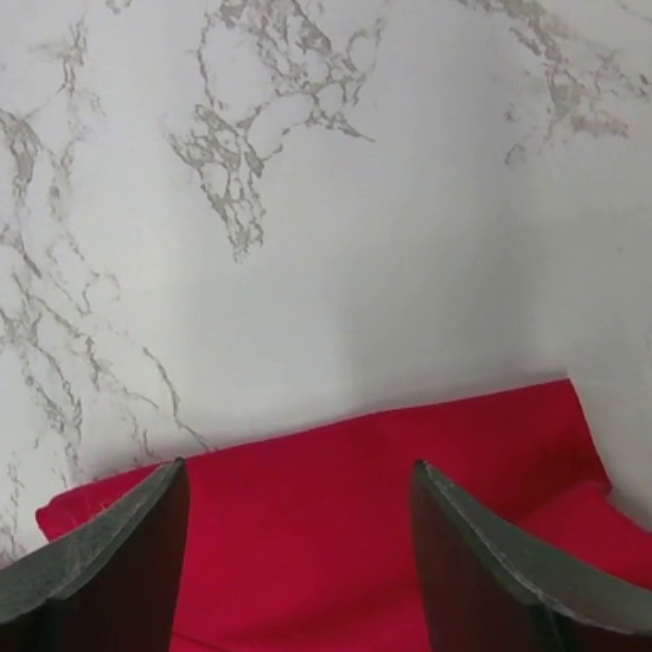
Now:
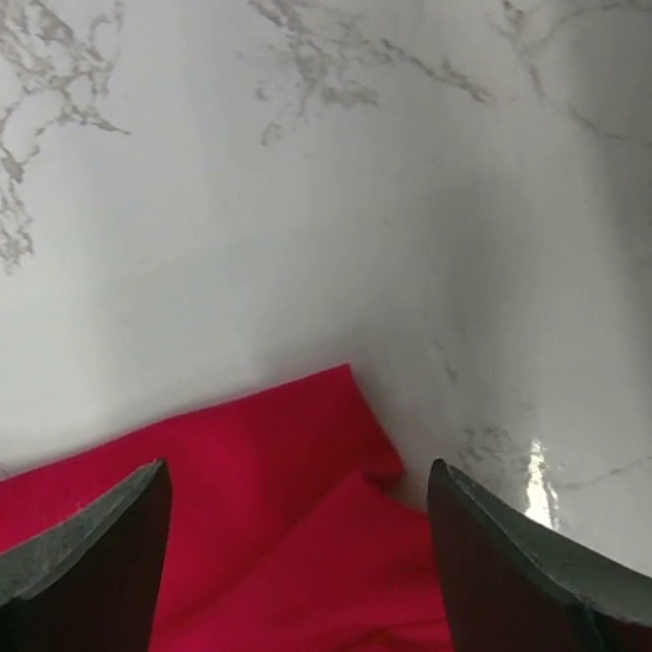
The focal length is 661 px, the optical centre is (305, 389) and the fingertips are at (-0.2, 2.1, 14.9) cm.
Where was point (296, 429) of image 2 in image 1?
[512, 435]
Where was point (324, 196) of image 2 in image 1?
[561, 218]
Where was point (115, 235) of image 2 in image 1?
[346, 234]
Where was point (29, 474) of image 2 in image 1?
[227, 451]
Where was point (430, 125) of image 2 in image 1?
out of view
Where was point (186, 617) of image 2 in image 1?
[375, 602]
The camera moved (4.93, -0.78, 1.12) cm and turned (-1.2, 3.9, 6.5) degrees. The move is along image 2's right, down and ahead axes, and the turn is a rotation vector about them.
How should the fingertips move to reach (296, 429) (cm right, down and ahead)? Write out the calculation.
In image 1: (512, 435)
Lens distortion: small
With the camera's turn undone = (512, 435) rotated by (1.2, -3.9, -6.5) degrees = (466, 400)
Parallax in x = 466 - 296 = 170 px
Pixels from centre = 466 - 305 = 161 px
Depth = (focal length × move right - pixels from centre × move ahead) / parallax = (661 × 4.93 - 161 × 1.12) / 170 = (3258.73 - 180.32) / 170 = 3078.41 / 170 = 18.1 cm
Right of the camera = (x - centre x) × depth / focal length = (296 - 305) × 18.1 / 661 = -0.2 cm
Down from the camera = (y - centre y) × depth / focal length = (429 - 389) × 18.1 / 661 = 1.1 cm
Offset = (right, down, depth) - fingertips = (-0.2, 1.1, 18.1) - (-0.2, 2.1, 14.9) = (0.0, -1.0, 3.2) cm
Would closing now pinch that exact spot? no
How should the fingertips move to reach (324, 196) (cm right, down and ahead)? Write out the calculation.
In image 1: (561, 218)
Lens distortion: small
With the camera's turn undone = (561, 218) rotated by (1.2, -3.9, -6.5) degrees = (491, 182)
Parallax in x = 491 - 324 = 167 px
Pixels from centre = 491 - 305 = 186 px
Depth = (focal length × move right - pixels from centre × move ahead) / parallax = (661 × 4.93 - 186 × 1.12) / 167 = (3258.73 - 208.32) / 167 = 3050.41 / 167 = 18.3 cm
Right of the camera = (x - centre x) × depth / focal length = (324 - 305) × 18.3 / 661 = 0.5 cm
Down from the camera = (y - centre y) × depth / focal length = (196 - 389) × 18.3 / 661 = -5.3 cm
Offset = (right, down, depth) - fingertips = (0.5, -5.3, 18.3) - (-0.2, 2.1, 14.9) = (0.7, -7.4, 3.4) cm
Would closing now pinch that exact spot? no
